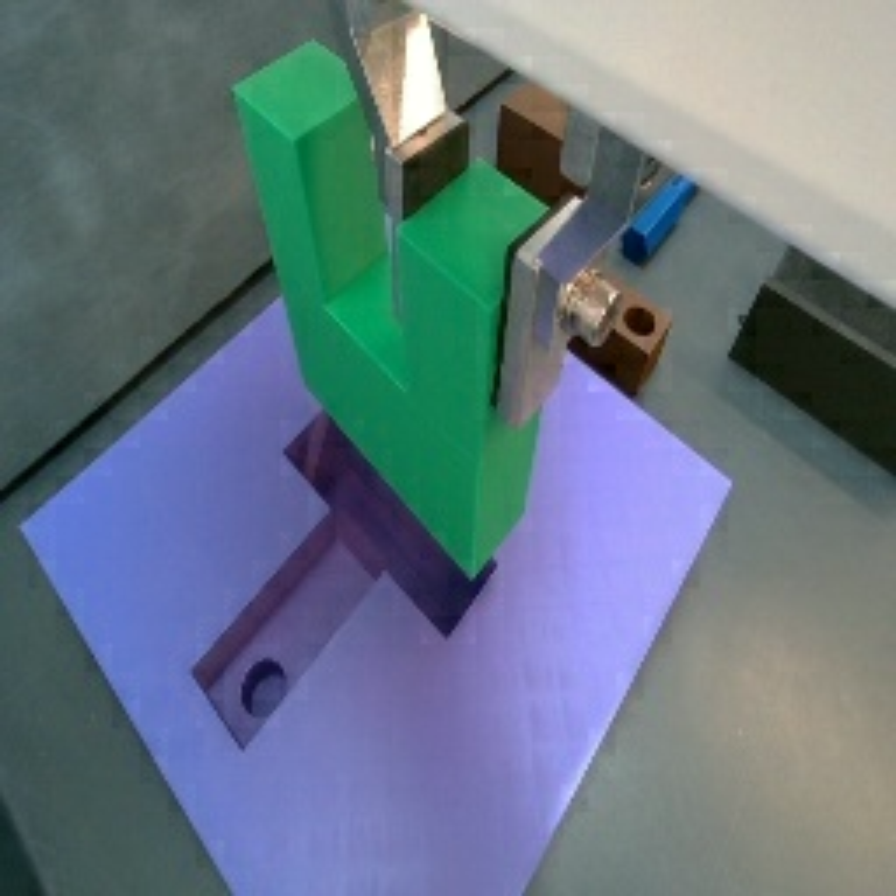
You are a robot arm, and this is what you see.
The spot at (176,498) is 5.3 centimetres above the work surface.
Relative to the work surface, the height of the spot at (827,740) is 0.0 centimetres.
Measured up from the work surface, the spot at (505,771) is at 5.3 centimetres.
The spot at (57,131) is 8.9 centimetres above the work surface.
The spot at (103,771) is 0.0 centimetres above the work surface.
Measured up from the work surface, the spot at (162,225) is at 4.4 centimetres.
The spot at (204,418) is 5.4 centimetres above the work surface.
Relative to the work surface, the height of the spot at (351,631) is 5.3 centimetres.
